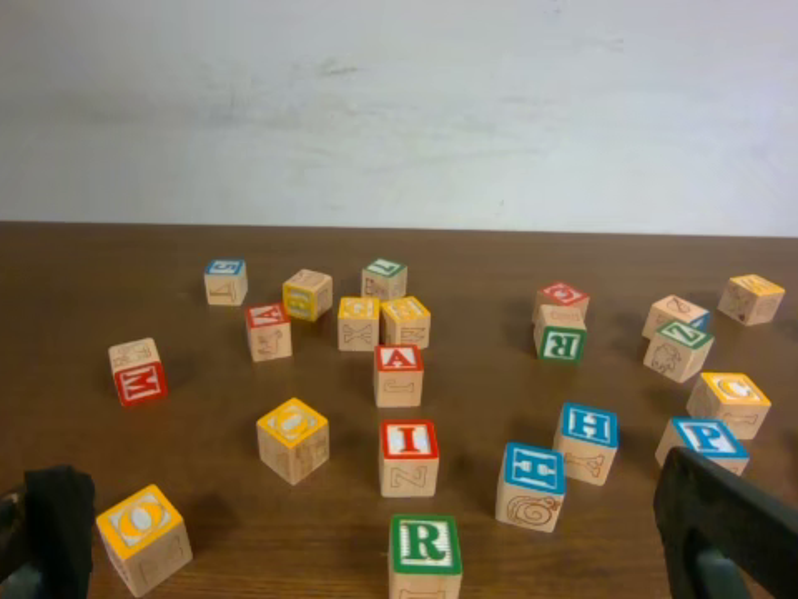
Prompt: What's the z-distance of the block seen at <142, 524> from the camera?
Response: 24.9 centimetres

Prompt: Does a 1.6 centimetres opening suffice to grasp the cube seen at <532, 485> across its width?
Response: no

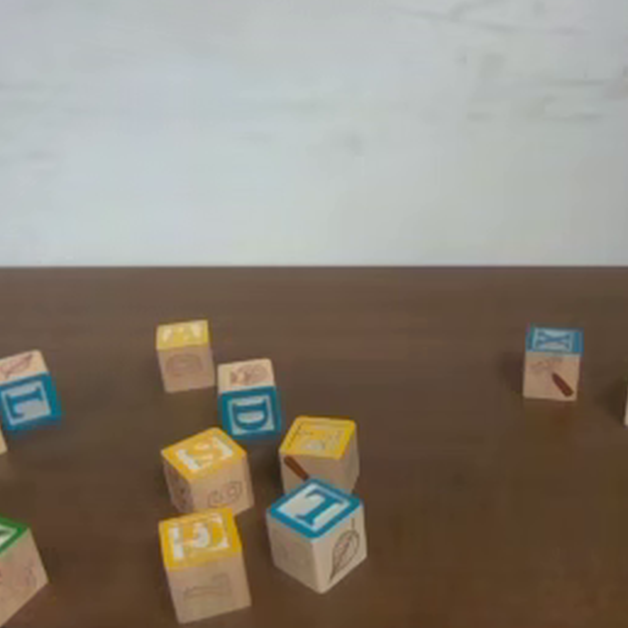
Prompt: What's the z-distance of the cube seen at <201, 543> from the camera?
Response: 31.5 centimetres

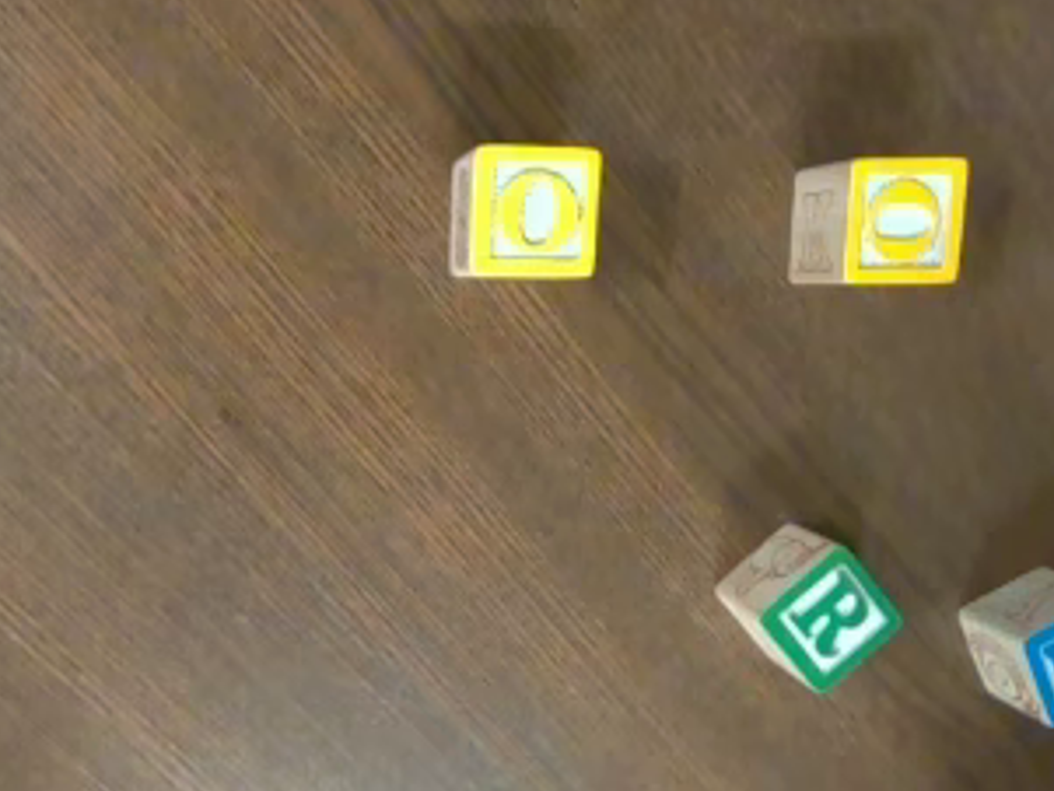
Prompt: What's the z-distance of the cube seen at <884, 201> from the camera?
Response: 27.8 centimetres

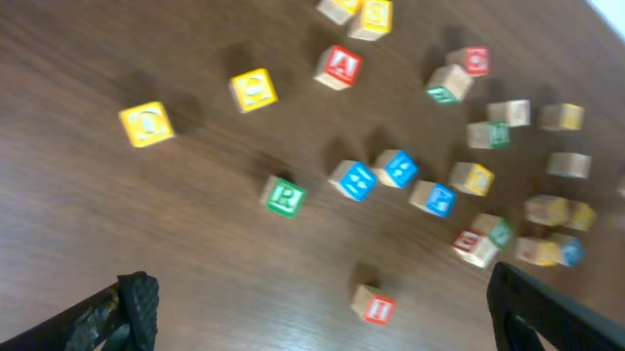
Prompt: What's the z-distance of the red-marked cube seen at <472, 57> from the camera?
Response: 35.1 centimetres

